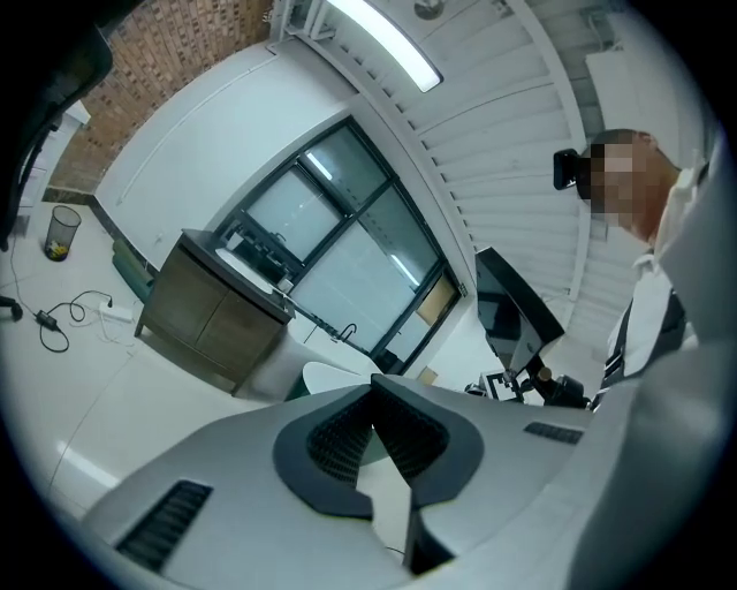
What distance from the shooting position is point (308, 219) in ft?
5.58

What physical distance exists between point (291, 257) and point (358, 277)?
83.8 cm

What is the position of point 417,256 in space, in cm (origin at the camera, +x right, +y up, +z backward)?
(74.2, 51.3, -256.2)

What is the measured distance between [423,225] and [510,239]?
3.954ft

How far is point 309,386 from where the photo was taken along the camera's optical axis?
870 millimetres

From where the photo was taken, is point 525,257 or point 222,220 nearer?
point 222,220

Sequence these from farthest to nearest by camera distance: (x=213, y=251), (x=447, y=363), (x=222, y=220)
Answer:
(x=447, y=363)
(x=222, y=220)
(x=213, y=251)

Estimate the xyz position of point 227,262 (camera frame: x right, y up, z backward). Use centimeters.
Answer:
(-77.3, 15.2, -79.1)

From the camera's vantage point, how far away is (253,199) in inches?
53.36

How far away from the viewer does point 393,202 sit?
7.019ft

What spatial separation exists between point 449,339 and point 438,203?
2239mm

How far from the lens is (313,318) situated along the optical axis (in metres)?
2.02

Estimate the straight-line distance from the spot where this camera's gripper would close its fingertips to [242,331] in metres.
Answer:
1.03

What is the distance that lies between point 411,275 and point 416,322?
819mm

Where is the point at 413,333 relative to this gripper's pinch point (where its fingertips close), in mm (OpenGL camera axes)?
(779, -706, -2805)

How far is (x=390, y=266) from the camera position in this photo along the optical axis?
2345 millimetres

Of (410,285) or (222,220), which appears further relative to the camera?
(410,285)

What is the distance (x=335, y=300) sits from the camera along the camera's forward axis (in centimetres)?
210.3

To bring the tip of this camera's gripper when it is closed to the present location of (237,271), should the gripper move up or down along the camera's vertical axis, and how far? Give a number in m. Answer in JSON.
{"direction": "up", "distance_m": 0.157}

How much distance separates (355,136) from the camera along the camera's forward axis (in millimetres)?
1686

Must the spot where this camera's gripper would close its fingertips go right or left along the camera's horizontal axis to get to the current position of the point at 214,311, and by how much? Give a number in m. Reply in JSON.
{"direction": "left", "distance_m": 0.826}

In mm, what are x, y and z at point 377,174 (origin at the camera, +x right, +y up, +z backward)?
(107, 1460, -1957)

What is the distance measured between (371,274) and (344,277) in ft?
1.18

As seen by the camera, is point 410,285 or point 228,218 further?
point 410,285

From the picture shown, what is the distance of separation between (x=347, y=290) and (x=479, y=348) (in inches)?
106.09

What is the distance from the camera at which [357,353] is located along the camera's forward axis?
2279mm

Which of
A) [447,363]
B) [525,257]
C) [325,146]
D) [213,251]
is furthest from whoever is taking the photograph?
[447,363]
